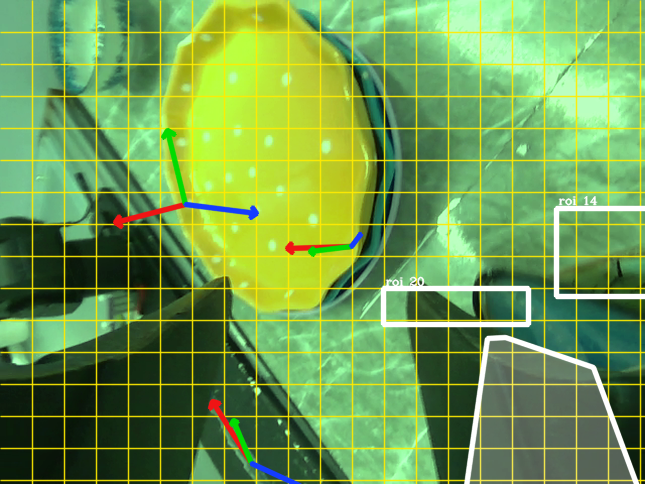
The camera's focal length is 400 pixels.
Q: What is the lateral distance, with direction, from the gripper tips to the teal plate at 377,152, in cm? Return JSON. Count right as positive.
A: {"right_cm": 3}
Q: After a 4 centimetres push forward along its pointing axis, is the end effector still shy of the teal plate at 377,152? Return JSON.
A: {"estimate": true}
